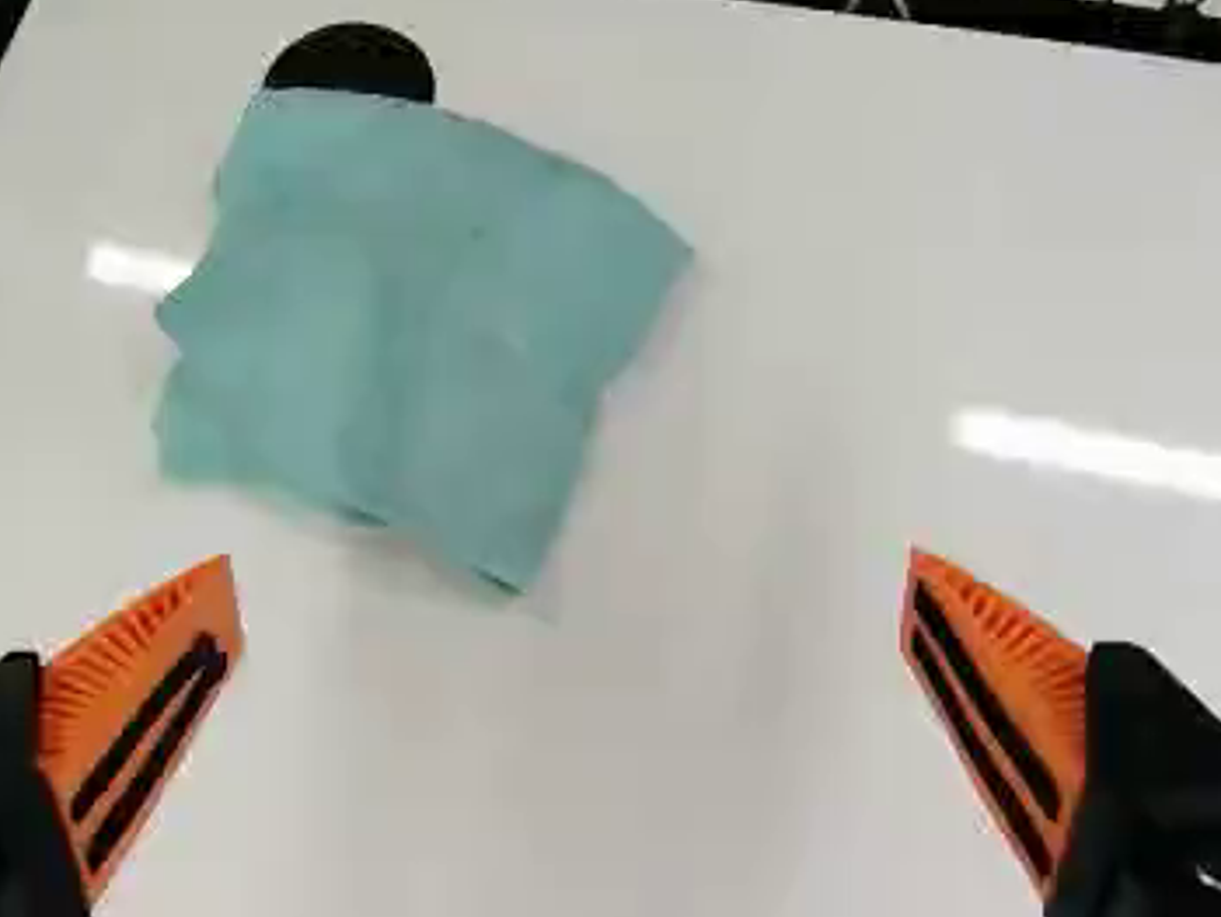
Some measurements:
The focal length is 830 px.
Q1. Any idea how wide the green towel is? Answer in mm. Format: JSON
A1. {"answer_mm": 196}

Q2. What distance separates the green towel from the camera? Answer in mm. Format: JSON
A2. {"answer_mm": 355}

